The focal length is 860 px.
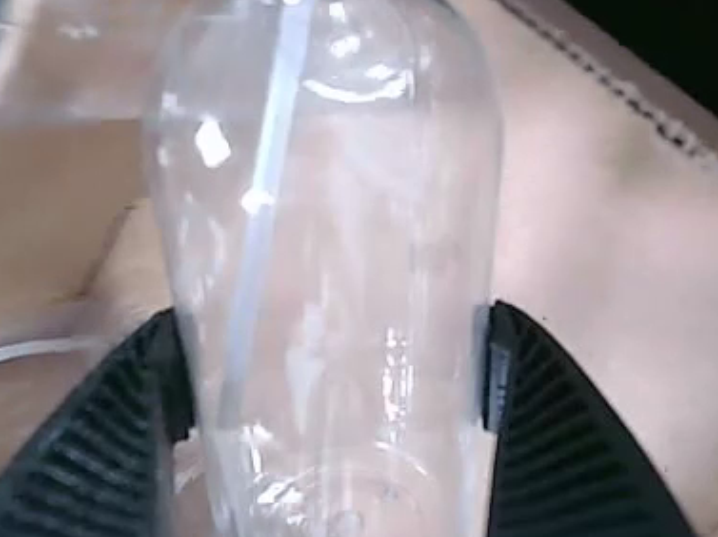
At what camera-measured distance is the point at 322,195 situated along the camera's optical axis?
10.9 centimetres

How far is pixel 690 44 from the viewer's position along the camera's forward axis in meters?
0.146

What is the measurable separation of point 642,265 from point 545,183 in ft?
0.078

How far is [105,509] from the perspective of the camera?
0.314 feet

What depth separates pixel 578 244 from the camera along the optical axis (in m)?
0.166

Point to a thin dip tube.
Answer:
(280, 82)

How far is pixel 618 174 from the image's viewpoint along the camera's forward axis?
6.23 inches

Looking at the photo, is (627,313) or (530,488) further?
(627,313)

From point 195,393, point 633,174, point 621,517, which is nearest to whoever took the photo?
point 621,517

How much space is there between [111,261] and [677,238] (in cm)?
15.1

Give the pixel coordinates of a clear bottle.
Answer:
(328, 153)

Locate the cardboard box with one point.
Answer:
[623, 231]

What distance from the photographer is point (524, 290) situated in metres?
0.175

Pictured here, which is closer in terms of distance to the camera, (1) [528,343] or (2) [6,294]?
(1) [528,343]

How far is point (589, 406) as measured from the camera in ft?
0.359

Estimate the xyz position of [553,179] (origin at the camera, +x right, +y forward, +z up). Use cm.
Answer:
(3.7, 16.6, 1.7)

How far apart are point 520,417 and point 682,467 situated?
7.0 centimetres

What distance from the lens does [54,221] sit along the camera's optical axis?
8.45 inches

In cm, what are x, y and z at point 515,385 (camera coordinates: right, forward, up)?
(2.1, 11.6, -1.6)

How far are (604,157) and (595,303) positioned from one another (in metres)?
0.028
